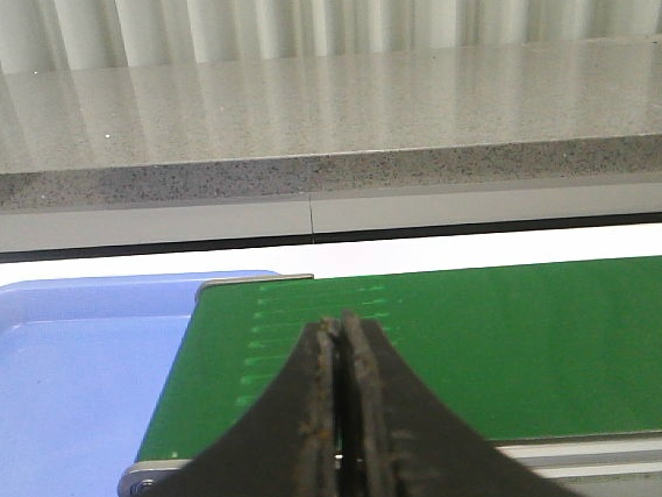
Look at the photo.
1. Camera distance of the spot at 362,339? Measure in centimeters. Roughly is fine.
11 centimeters
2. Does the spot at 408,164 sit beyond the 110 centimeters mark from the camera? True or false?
false
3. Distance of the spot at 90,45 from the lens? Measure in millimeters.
1005 millimeters
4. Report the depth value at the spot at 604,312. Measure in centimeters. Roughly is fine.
33 centimeters
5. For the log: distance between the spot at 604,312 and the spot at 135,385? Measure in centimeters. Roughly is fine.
31 centimeters
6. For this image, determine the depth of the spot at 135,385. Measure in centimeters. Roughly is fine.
40 centimeters
